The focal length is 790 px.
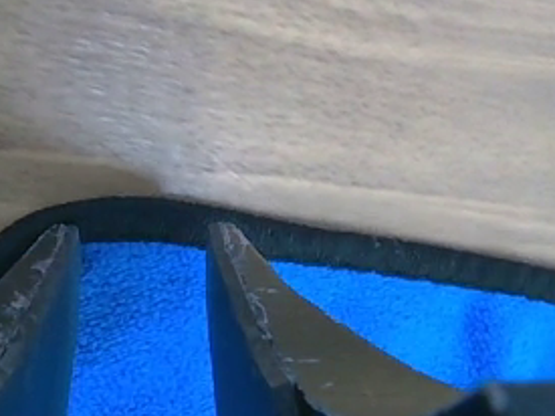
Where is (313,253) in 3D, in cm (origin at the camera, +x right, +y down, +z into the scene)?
(0.7, 0.9, 17.9)

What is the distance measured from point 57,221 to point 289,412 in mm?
85

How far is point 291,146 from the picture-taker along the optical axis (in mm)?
173

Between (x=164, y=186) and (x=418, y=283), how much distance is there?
7.2 cm

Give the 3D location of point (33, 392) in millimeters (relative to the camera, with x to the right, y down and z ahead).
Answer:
(-32, 24, 101)

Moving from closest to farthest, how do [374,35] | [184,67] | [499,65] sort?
[184,67], [374,35], [499,65]

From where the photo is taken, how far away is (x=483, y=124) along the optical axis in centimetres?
20.2

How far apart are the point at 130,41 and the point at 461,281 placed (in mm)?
105

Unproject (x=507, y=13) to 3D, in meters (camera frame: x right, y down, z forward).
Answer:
(0.055, -0.048, 0.198)

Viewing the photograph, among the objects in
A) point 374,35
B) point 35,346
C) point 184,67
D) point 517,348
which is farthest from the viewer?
point 517,348

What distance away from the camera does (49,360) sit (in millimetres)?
120

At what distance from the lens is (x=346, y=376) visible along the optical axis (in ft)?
0.265

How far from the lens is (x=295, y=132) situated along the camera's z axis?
0.567 ft

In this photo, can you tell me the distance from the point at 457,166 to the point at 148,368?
0.297 feet

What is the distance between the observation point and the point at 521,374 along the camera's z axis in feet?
0.737

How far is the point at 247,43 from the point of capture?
6.35 inches

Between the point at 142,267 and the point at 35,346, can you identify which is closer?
the point at 35,346

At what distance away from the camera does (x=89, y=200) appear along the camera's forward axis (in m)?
0.149

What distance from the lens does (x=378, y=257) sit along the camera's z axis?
0.189 metres

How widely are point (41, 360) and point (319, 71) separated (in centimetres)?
9.4

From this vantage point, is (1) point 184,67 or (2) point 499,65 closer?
(1) point 184,67

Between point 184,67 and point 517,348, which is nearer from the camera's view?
point 184,67
